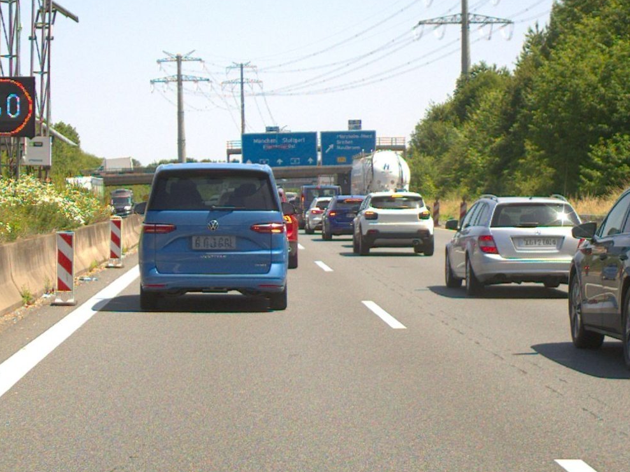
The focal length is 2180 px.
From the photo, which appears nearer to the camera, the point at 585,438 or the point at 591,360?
the point at 585,438

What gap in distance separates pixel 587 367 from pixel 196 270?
928cm

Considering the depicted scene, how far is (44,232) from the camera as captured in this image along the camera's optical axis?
32709 millimetres

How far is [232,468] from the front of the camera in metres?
11.7

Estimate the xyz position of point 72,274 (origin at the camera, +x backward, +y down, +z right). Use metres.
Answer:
(-33.88, 0.60, -3.77)

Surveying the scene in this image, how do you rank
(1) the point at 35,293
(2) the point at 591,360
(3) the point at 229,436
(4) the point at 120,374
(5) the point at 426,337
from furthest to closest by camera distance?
(1) the point at 35,293 > (5) the point at 426,337 > (2) the point at 591,360 > (4) the point at 120,374 > (3) the point at 229,436

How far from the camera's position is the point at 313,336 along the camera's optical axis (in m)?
22.1

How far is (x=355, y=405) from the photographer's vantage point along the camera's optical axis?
15.2 metres

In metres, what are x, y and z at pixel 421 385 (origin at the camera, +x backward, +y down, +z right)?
(-16.89, 1.15, 0.82)

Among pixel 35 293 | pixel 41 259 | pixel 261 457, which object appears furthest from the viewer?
pixel 41 259

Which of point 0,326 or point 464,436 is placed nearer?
point 464,436

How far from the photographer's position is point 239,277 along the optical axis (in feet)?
87.9

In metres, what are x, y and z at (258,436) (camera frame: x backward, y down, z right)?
(-13.41, 1.22, -0.34)

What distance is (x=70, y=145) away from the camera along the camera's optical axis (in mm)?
44531

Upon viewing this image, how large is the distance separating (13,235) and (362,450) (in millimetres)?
14338

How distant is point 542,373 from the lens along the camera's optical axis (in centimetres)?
1792

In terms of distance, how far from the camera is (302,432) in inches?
528

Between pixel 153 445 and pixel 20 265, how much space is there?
49.4 feet

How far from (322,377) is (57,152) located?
27.4 m

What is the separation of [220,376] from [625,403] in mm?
3660

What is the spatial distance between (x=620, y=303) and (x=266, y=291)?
9.05 meters

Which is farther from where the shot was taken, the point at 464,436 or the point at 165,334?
the point at 165,334

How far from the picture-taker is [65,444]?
12797 millimetres
